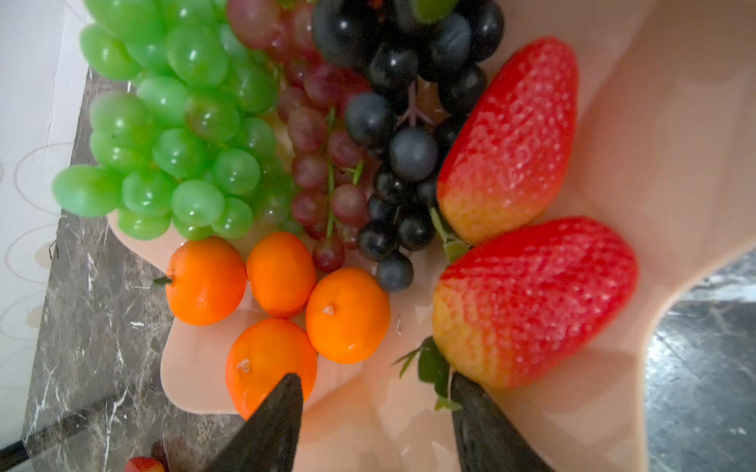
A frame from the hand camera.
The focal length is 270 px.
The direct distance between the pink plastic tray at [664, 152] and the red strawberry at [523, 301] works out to 49 mm.
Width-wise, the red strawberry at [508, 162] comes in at 31 mm.
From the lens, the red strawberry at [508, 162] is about 75 mm away.
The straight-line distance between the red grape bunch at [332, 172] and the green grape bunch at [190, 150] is 59 mm.
